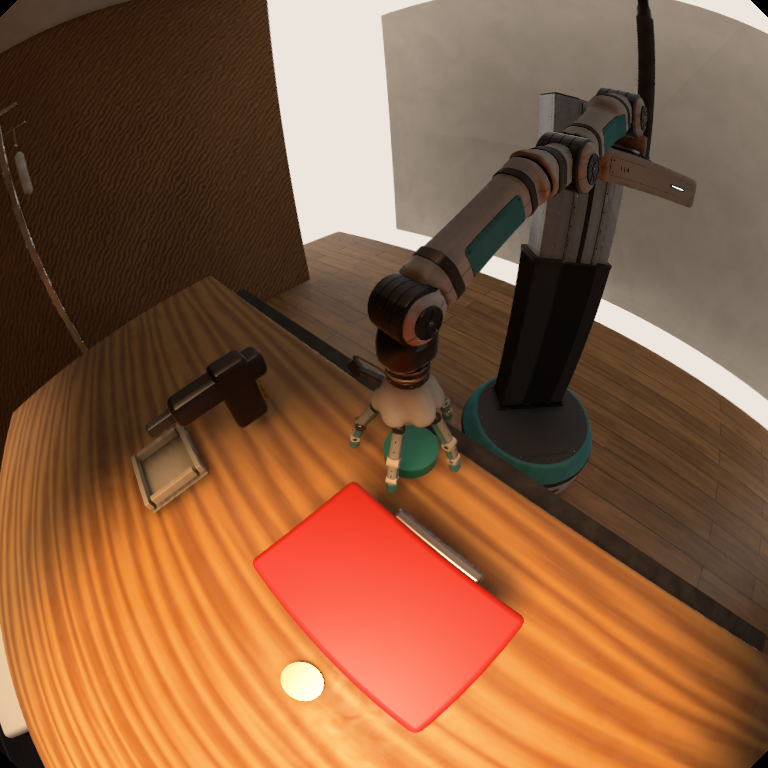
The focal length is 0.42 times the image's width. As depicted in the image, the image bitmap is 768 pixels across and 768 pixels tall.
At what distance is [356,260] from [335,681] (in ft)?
10.68

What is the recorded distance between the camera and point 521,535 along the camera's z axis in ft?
1.48

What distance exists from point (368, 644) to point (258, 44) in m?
3.07

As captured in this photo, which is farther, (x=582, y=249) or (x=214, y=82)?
(x=214, y=82)

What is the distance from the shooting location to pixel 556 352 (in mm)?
1055

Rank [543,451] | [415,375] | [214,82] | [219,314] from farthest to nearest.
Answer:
[214,82] → [543,451] → [219,314] → [415,375]

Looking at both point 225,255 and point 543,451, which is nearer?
point 543,451

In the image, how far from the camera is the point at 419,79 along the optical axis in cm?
221.3

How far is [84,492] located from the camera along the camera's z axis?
520mm

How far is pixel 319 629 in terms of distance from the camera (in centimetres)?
25.5

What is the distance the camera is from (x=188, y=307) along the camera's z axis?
1116 mm

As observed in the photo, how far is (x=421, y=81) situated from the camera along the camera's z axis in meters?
2.22

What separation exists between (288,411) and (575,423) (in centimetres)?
113.5

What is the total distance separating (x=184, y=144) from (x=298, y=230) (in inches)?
49.40

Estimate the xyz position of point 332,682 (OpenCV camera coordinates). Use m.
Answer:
(-0.072, 0.419, 0.306)

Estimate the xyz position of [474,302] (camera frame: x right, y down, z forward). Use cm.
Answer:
(70.2, -63.2, 236.3)

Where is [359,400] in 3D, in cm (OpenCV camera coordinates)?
(-5.3, 3.6, 69.2)

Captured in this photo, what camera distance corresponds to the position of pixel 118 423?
26.86 inches

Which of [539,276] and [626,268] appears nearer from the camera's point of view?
[539,276]

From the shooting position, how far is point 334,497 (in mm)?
370

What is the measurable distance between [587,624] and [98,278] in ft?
9.02

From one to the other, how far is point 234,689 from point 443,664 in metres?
0.34

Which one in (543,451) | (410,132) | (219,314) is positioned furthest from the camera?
(410,132)
